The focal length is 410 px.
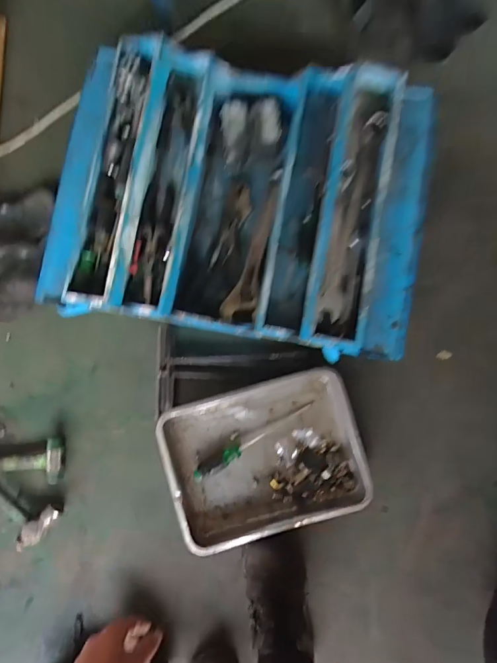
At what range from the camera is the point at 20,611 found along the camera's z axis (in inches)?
33.87

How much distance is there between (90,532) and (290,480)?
1.451 feet

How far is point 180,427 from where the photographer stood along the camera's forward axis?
2.828ft

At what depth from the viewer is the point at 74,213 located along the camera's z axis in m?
0.787

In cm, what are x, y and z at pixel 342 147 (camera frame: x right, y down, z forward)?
(16.9, -33.3, 73.9)

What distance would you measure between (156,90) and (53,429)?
2.366 feet

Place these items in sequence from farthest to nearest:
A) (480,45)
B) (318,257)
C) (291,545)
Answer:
(480,45)
(291,545)
(318,257)

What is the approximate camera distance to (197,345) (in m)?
0.902

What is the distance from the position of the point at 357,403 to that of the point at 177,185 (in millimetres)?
582

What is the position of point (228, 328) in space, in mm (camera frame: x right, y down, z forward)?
(-40, -6, 804)

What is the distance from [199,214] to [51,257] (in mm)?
330

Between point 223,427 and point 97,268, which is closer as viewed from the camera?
point 97,268

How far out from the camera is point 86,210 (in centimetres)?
77.5

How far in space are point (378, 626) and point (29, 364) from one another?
91.9 cm

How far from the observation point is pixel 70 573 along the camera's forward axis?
86.9 cm

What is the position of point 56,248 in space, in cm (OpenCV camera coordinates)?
(-37.0, -16.0, 78.5)

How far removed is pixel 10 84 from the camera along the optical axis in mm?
965

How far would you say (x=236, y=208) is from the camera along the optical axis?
91.1cm

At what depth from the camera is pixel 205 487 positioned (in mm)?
875

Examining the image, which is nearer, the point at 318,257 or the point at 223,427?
the point at 318,257

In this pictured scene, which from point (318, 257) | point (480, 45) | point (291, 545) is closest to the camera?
point (318, 257)

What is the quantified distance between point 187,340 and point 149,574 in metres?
0.503

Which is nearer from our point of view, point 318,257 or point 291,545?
point 318,257
